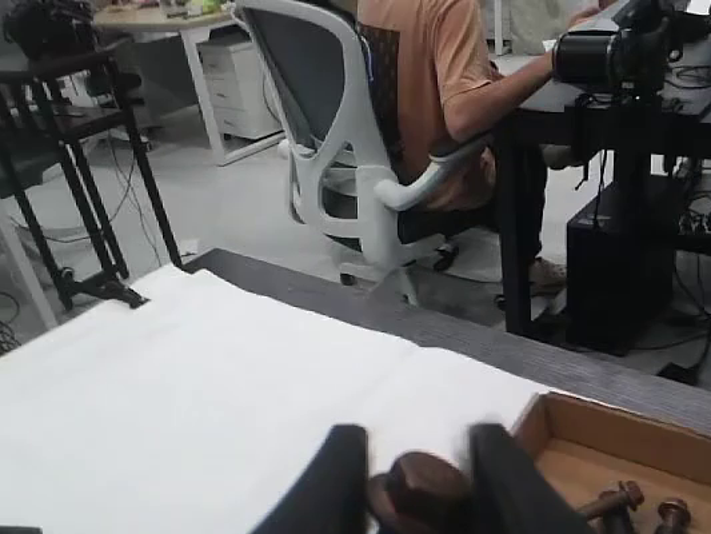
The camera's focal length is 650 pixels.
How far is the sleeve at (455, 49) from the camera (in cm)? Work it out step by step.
Real size ≈ 11.3 cm
Endpoints: (433, 54), (486, 43)
Apparent size = √((486 - 433)² + (54 - 43)²) = 54 px
Depth = focal length × real size / apparent size = 650 × 11.3 / 54 = 136.0 cm
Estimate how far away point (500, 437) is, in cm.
11.0
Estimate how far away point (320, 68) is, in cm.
142.9
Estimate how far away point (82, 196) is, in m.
2.14
